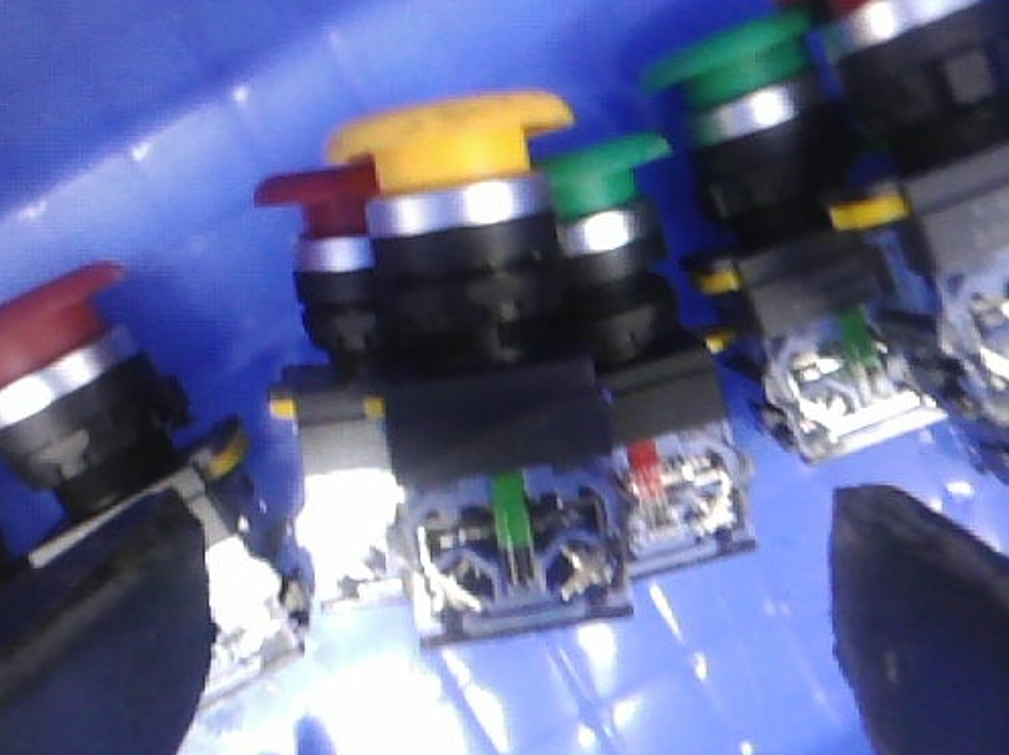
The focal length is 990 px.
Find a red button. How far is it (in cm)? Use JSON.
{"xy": [19, 337], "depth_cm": 16.5}
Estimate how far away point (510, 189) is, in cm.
14.4
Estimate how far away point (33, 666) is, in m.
0.075
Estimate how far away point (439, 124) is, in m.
0.141
